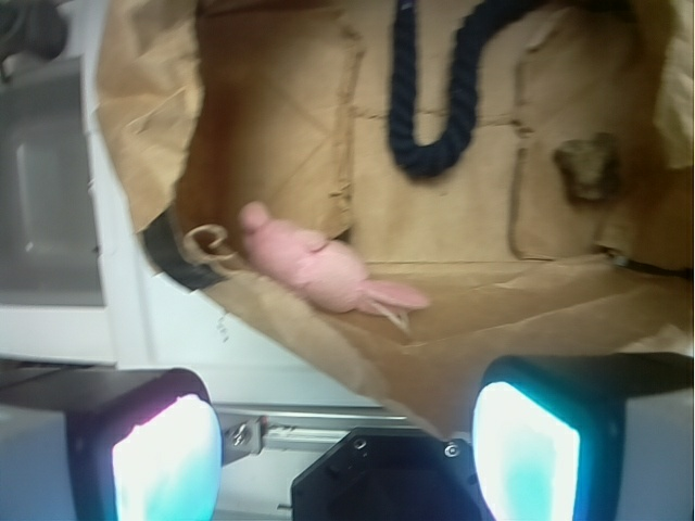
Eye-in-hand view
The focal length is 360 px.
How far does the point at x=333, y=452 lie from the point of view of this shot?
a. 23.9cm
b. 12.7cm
a

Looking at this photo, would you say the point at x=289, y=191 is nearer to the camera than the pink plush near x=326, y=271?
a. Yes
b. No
b

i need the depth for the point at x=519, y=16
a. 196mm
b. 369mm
a

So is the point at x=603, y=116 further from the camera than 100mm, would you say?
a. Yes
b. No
a

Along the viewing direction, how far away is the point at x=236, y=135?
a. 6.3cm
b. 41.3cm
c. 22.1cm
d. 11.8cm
c

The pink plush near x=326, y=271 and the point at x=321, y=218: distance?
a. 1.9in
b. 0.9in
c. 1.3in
a

